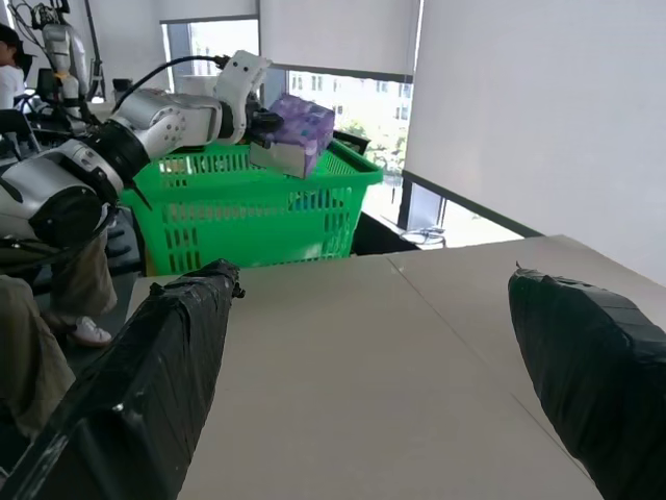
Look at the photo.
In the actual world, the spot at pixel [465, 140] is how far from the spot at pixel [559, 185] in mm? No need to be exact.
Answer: around 280 mm
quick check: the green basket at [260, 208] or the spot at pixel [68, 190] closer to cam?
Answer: the spot at pixel [68, 190]
